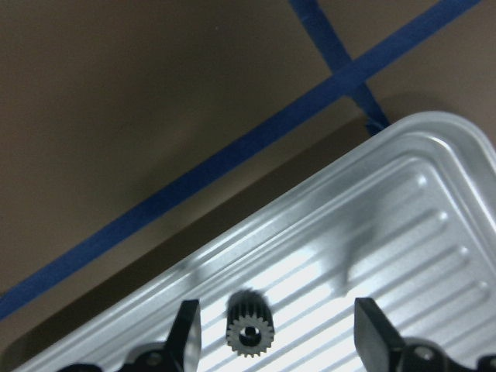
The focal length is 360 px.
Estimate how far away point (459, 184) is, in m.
0.16
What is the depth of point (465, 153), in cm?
15.2
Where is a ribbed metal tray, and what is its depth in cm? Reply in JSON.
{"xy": [391, 225], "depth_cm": 16.2}
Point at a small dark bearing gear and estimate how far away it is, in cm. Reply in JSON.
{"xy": [250, 325], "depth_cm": 15.6}
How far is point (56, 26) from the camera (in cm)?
15.3
